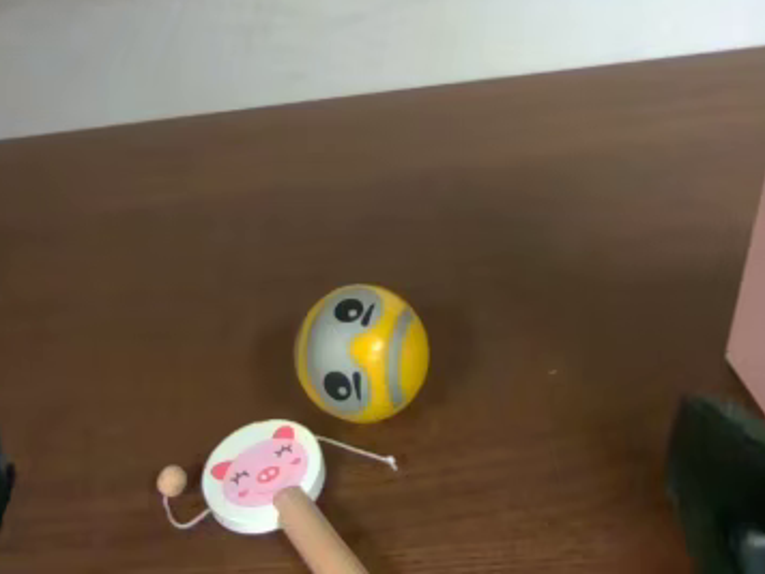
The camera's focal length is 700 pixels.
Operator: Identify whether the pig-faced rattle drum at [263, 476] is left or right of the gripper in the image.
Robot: left
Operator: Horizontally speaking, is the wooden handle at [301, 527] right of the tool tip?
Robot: No
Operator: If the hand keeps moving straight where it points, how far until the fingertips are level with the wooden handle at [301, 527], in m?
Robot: 0.105
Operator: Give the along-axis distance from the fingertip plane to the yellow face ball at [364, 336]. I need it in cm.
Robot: 15.6
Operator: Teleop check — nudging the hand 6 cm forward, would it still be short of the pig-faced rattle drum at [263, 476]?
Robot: Yes
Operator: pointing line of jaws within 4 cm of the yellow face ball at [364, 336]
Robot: No
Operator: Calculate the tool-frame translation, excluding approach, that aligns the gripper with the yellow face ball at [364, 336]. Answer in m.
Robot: 0.008 to the right, 0.105 down
